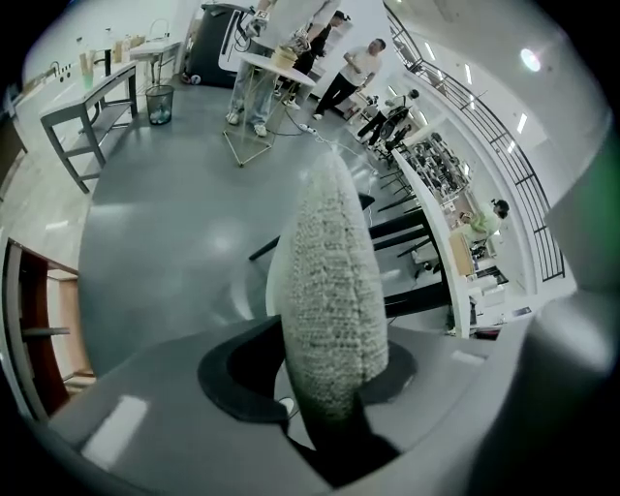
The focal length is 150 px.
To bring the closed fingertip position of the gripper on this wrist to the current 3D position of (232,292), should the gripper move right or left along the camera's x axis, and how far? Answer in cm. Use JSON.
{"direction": "left", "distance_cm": 37.8}

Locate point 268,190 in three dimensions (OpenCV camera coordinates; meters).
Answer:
(-0.269, -0.393, 1.001)

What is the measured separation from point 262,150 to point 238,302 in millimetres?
1181

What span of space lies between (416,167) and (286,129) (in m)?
4.356

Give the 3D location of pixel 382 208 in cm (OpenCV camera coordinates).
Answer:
(104.8, -49.9, 185.6)

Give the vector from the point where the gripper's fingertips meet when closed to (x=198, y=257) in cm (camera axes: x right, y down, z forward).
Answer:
(-54.3, 0.8, 51.7)

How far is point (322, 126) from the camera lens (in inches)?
79.88

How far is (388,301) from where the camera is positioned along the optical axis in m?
0.873

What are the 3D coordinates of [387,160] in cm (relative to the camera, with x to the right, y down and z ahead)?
(223.3, -231.3, 336.6)

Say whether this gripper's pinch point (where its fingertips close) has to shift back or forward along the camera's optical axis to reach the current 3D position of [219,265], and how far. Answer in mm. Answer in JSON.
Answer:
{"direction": "forward", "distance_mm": 563}

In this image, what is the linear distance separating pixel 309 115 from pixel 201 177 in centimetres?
223.7

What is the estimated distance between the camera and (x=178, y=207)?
63.4 centimetres

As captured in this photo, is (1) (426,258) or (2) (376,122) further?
(2) (376,122)

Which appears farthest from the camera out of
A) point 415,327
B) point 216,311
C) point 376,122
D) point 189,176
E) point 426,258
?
point 376,122

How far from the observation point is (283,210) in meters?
1.011

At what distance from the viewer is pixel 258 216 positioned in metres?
0.887

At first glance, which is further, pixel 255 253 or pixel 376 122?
pixel 376 122

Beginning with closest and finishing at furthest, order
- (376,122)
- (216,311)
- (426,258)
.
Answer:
(216,311) → (426,258) → (376,122)

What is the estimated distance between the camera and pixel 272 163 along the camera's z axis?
3.677ft

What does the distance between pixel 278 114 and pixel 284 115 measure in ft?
0.319

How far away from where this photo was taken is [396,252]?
1.772 metres

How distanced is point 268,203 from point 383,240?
1416mm

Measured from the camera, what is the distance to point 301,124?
1.628 m

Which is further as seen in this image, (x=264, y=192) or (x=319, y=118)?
(x=319, y=118)

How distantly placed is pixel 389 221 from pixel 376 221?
1301 mm

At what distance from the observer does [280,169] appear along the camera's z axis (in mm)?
1142

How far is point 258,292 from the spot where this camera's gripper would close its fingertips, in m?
0.710
